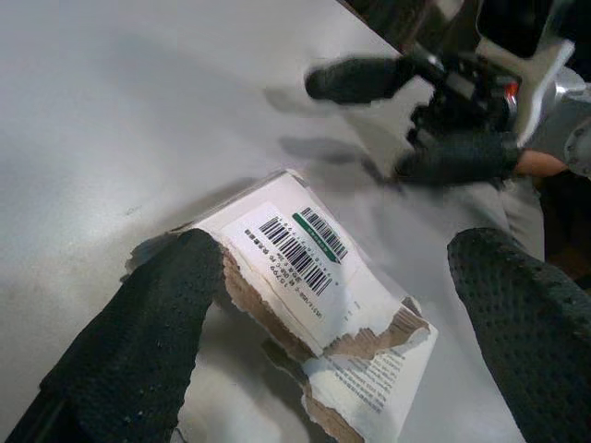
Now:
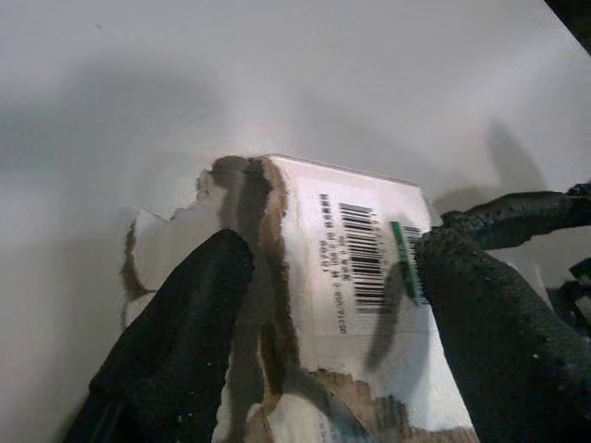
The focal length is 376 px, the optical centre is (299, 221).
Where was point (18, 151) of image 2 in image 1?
out of view
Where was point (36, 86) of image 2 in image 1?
out of view
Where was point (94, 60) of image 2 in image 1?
out of view
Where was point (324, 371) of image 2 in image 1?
moved
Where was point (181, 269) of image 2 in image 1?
on the gripper
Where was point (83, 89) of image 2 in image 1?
out of view
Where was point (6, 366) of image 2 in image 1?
out of view
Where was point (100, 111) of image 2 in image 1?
out of view
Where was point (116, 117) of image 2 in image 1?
out of view
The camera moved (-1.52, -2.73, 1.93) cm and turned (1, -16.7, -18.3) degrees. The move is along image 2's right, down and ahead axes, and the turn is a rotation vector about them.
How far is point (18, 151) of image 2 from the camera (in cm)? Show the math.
In image 1: out of view, so can't triangulate
Depth by eye ≈ 10.0 cm
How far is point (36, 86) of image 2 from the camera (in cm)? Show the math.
In image 1: out of view, so can't triangulate
Depth by eye ≈ 10.9 cm
